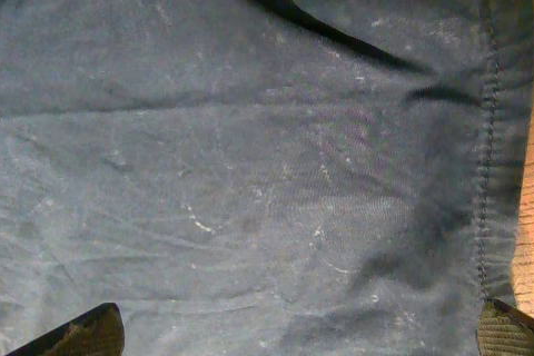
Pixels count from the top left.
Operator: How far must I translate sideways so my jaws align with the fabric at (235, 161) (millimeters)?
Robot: 29 mm to the left.
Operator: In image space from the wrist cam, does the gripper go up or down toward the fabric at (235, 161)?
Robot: Up.
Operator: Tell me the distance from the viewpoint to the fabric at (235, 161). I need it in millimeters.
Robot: Around 168 mm.
